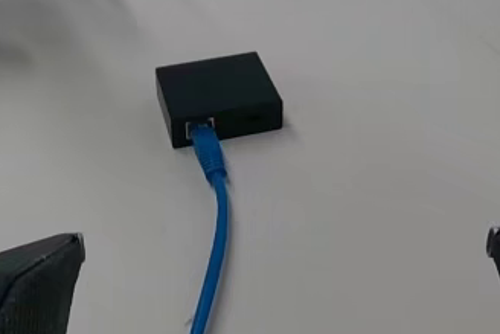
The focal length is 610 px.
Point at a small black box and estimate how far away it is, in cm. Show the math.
Location: (229, 93)
Edges: (162, 109), (274, 88)
Span in the image = sqrt((274 - 162)**2 + (109 - 88)**2) = 114 px
True span ~ 5.5 cm
Depth = focal length * true span / span in the image = 610 * 5.5 / 114 = 29.4 cm
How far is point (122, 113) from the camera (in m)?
0.307
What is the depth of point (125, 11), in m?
0.369
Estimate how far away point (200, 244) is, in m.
0.248
